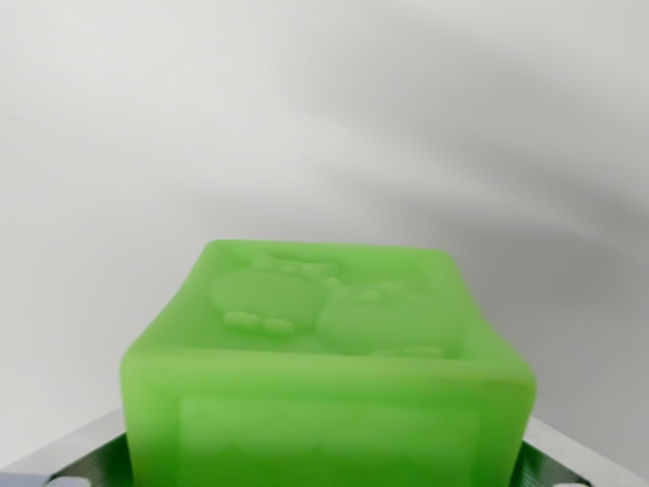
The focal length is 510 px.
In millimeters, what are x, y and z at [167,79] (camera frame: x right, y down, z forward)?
(-72, -72, 226)

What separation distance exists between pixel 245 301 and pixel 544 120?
0.192 m

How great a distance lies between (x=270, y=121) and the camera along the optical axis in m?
0.230

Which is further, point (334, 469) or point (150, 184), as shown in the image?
point (150, 184)

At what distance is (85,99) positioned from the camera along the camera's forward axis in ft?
0.748

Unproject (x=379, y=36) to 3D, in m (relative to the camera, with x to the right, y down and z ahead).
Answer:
(0.020, -0.089, 0.221)

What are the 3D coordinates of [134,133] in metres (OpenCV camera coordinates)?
(-0.089, -0.050, 0.232)

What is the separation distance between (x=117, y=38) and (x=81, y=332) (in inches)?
5.58

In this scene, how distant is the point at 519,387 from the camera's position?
7.3cm

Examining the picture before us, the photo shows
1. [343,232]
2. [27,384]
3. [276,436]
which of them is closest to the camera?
[276,436]

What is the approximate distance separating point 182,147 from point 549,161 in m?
0.167

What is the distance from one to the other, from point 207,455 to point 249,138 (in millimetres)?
175

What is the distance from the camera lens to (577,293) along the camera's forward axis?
25.3cm

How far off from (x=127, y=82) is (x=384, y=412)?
204 millimetres

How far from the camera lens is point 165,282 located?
25.2 cm

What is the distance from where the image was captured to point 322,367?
72 mm

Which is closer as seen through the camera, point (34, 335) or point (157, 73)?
point (157, 73)

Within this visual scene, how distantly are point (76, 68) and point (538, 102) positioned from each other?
0.665ft

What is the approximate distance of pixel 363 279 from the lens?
3.82 inches

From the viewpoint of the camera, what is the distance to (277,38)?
8.69 inches

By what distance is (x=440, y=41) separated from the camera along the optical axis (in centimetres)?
22.1

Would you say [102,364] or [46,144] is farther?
[102,364]

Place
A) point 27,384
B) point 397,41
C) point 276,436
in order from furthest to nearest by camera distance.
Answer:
point 27,384 → point 397,41 → point 276,436
